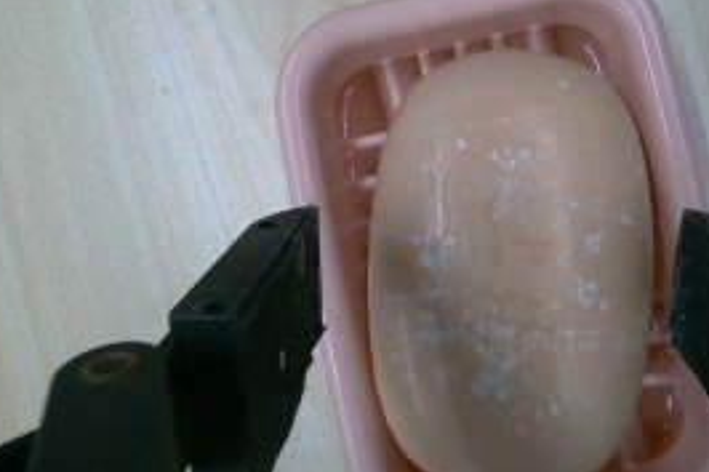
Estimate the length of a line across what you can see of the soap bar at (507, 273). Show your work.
Actual size ≈ 5.7 cm
Opposite edges: (369, 273), (651, 273)
Size in the image = 651 - 369 = 282 px
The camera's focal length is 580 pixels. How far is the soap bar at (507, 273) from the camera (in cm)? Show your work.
Distance = focal length × actual size / size in the image = 580 × 5.7 / 282 = 11.7 cm
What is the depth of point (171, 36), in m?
0.162
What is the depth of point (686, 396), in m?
0.129
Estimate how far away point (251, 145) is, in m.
0.160
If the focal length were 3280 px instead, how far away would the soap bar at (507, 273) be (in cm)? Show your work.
Distance = focal length × actual size / size in the image = 3280 × 5.7 / 282 = 66.3 cm
